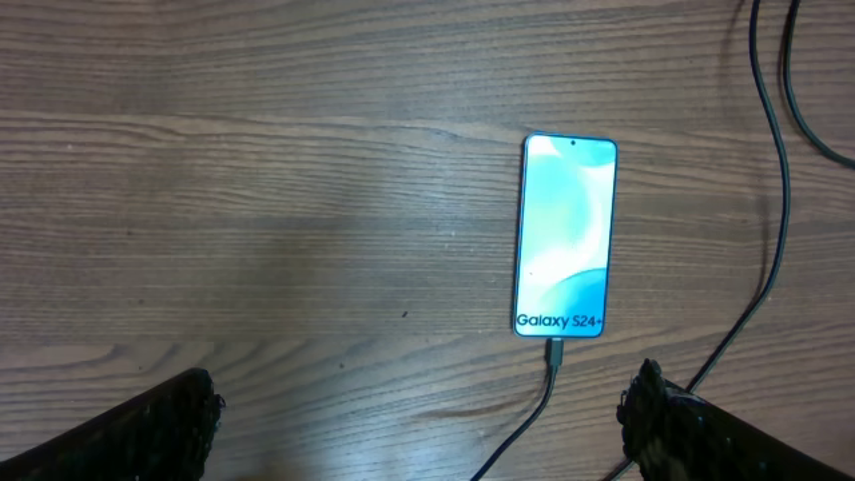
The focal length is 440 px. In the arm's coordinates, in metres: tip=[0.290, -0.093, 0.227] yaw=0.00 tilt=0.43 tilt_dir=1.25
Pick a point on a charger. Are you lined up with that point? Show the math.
Charger: pixel (553, 354)
Spot straight below the gripper: (381, 270)
Offset right in the picture ≈ 0.137 m
Offset up in the picture ≈ -0.067 m
Picture right, in the arm's axes = (cos(yaw), sin(yaw)) = (cos(0.00), sin(0.00)) = (1.000, 0.000)
Picture up, in the arm's axes = (-sin(yaw), cos(yaw)) = (0.000, 1.000)
Move = offset right · picture right + offset up · picture up = 0.137 · (1.000, 0.000) + (-0.067) · (0.000, 1.000) = (0.137, -0.067) m
Target = tip + move = (0.290, -0.093) + (0.137, -0.067) = (0.427, -0.160) m
Distance to move = √(0.137² + (-0.067)²) = 0.153 m
Lined up (within 0.02 m)? 0.153 ≥ 0.02, so no
